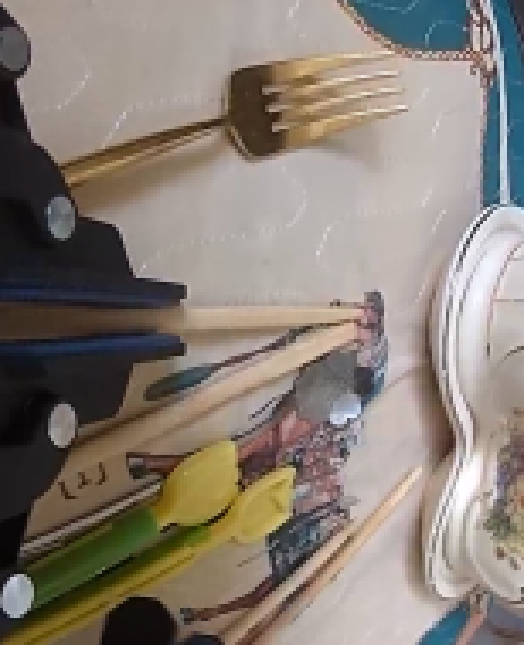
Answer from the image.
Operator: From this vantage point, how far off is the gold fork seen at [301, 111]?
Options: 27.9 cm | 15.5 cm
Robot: 15.5 cm
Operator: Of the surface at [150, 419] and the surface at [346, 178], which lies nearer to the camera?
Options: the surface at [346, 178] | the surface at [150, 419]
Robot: the surface at [150, 419]
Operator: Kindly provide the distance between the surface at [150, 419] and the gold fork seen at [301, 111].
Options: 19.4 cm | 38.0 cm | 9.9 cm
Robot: 9.9 cm
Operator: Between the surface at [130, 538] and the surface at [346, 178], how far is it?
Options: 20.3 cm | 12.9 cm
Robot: 12.9 cm
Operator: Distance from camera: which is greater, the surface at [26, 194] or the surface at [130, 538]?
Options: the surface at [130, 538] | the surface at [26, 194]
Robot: the surface at [130, 538]
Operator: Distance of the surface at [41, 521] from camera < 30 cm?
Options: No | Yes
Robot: Yes
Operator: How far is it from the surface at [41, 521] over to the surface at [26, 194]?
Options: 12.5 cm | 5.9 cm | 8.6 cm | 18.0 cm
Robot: 8.6 cm
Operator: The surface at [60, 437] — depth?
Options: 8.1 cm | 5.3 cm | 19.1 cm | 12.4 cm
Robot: 8.1 cm
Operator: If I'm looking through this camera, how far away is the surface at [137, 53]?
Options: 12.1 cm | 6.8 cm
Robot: 12.1 cm
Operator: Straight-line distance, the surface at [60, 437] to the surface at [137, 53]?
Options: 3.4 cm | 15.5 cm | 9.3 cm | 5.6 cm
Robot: 9.3 cm
